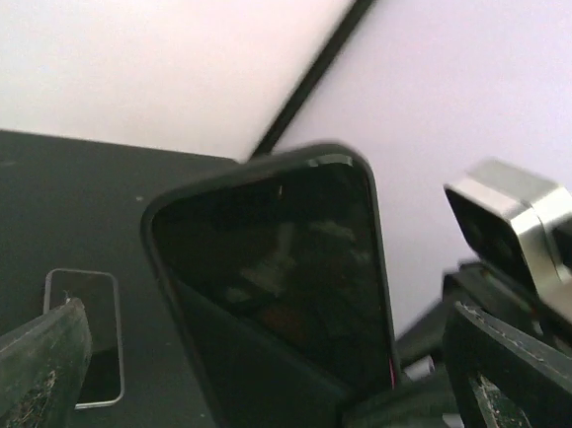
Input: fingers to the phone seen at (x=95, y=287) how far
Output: 0.397m
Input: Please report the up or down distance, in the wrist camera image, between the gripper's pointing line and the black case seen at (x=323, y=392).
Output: down by 0.068m
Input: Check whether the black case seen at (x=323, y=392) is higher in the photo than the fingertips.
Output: no
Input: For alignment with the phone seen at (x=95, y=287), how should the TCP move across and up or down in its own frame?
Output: left by 0.195m, down by 0.212m
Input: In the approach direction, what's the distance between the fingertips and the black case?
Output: 0.034m
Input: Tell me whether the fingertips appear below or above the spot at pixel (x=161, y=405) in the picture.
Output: above
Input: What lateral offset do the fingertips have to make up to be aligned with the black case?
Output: right by 0.023m
